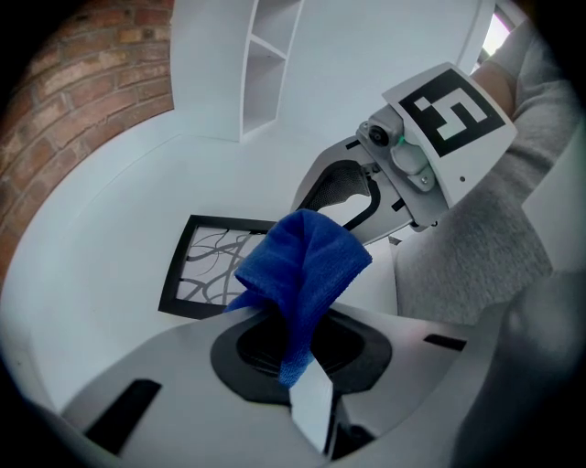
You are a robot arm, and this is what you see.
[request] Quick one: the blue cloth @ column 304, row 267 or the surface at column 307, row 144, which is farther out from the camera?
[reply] Between the surface at column 307, row 144 and the blue cloth @ column 304, row 267, the one lying at greater depth is the surface at column 307, row 144.
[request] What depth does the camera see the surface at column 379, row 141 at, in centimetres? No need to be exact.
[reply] The surface at column 379, row 141 has a depth from the camera of 9 cm.
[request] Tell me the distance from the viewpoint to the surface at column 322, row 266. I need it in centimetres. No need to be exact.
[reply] The camera sees the surface at column 322, row 266 at a depth of 9 cm.
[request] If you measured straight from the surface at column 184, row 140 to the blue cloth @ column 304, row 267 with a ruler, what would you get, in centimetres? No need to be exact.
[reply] The surface at column 184, row 140 and the blue cloth @ column 304, row 267 sit about 45 cm from each other.
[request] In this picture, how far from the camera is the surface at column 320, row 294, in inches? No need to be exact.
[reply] From the viewpoint of this photo, the surface at column 320, row 294 is 3 in away.
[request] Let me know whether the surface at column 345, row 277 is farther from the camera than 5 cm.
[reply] Yes.
